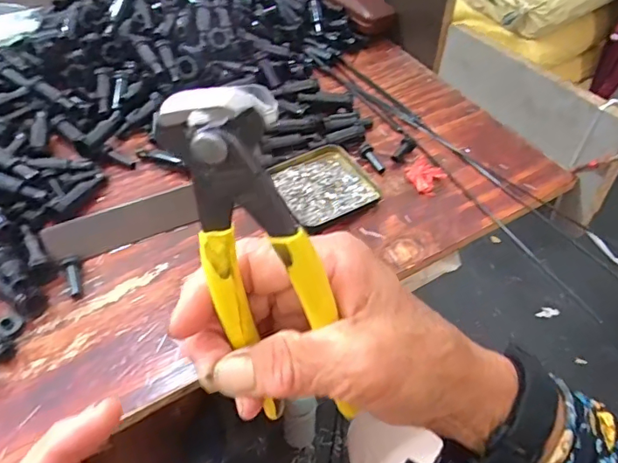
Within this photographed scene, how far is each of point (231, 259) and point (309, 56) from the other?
53.3cm

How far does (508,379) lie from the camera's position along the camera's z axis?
0.226 m

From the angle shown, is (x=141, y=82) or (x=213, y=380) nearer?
(x=213, y=380)

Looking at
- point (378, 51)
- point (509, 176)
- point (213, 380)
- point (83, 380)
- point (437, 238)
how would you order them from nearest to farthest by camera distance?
point (213, 380) → point (83, 380) → point (437, 238) → point (509, 176) → point (378, 51)

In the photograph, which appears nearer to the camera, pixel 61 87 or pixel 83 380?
pixel 83 380

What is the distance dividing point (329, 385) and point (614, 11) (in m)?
1.593

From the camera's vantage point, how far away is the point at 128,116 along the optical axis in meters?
0.575

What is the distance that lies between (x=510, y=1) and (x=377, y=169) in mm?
1065

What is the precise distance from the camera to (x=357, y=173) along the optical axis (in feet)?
1.770

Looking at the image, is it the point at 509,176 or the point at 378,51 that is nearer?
the point at 509,176

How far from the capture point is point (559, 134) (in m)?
0.541

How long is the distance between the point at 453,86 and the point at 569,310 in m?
0.821

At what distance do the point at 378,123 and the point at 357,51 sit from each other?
167 millimetres

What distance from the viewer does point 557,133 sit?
54.3 cm

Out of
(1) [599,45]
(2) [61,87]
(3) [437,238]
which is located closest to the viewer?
(3) [437,238]

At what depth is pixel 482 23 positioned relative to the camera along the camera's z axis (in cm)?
143.4

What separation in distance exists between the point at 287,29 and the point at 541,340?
96.8 cm

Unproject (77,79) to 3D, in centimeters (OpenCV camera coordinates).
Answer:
(-26.2, -17.6, 60.1)

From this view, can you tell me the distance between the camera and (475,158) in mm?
574

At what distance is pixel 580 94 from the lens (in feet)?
1.646

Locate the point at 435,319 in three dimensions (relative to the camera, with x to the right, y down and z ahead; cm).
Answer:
(5.6, 3.8, 21.6)

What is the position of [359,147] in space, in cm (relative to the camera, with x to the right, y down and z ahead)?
(5.9, -9.5, 55.8)

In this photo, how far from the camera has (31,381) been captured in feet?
1.283
